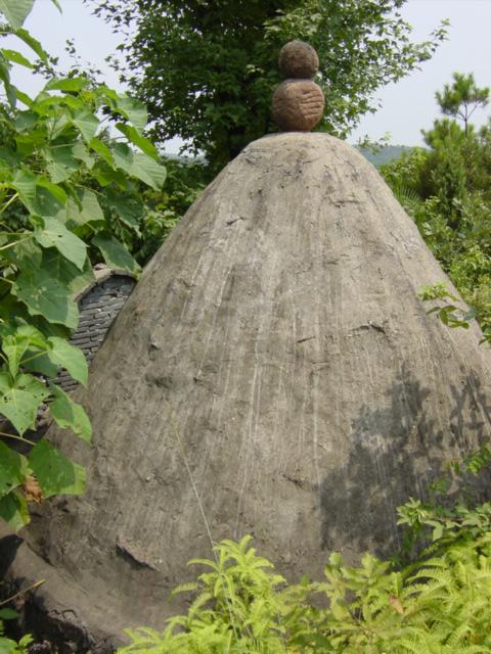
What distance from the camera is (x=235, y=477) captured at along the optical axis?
2725mm

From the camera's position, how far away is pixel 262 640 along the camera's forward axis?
6.84 ft

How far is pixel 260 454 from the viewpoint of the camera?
2.74 metres

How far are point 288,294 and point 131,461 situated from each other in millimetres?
920

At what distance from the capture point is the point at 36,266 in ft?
9.25

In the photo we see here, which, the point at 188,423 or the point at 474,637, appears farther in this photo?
the point at 188,423

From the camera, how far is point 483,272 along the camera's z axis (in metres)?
7.57

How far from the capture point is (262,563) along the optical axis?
7.74 ft

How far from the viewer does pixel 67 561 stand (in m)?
2.89

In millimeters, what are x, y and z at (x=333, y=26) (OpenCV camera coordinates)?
(1047, -3565, 8578)

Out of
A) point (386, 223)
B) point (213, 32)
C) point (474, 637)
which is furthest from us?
point (213, 32)

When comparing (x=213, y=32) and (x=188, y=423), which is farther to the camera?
(x=213, y=32)

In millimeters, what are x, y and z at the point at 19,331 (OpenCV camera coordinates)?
(-823, 17, 2645)

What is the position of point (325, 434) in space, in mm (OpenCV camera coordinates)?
(304, 409, 2746)

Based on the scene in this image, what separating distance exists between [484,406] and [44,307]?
5.95 ft

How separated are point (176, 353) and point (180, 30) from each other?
23.9 ft

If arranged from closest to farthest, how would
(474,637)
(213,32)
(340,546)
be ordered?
(474,637), (340,546), (213,32)

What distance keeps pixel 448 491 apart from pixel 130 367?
138 centimetres

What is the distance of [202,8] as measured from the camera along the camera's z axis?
31.0ft

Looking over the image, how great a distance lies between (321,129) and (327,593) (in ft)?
23.3

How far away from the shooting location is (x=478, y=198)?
10000 millimetres

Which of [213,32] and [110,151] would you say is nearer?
[110,151]

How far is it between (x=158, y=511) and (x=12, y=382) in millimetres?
734
